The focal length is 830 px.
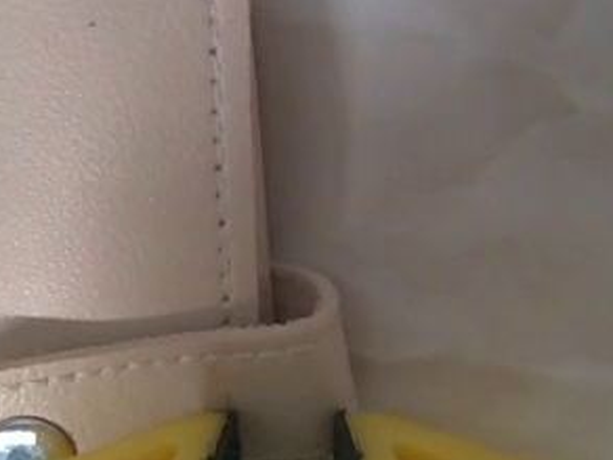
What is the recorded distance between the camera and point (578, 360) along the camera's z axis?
0.09 metres

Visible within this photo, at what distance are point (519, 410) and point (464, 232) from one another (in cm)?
2.1

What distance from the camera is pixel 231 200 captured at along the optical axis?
0.273ft

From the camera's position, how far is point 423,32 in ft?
0.27

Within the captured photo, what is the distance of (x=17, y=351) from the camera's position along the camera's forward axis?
92 mm

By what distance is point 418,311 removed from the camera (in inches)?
3.66

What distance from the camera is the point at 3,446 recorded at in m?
0.09

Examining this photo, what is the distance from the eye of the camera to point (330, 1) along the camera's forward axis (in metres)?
0.08

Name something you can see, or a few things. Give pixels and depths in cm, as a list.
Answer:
- closing strap (158, 393): 8.9 cm

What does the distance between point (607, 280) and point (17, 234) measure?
61mm

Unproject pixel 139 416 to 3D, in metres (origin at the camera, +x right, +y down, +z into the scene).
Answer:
(-0.018, 0.020, 0.090)

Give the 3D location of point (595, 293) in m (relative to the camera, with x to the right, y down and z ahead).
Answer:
(0.029, 0.006, 0.085)

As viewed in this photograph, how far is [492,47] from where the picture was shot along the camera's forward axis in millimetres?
80

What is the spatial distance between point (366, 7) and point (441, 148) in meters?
0.02
